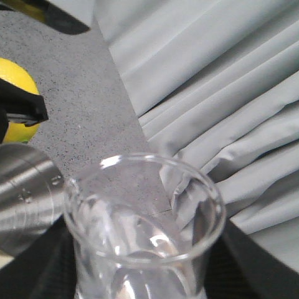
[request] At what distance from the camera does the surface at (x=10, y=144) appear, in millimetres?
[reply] 117 millimetres
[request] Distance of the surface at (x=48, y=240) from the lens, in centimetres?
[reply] 9 centimetres
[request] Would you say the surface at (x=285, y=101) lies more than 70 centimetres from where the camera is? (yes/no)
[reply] No
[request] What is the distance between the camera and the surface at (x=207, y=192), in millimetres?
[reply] 102 millimetres
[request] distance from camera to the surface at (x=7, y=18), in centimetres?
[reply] 44 centimetres
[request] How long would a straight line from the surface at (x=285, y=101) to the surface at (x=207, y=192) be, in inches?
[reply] 17 inches
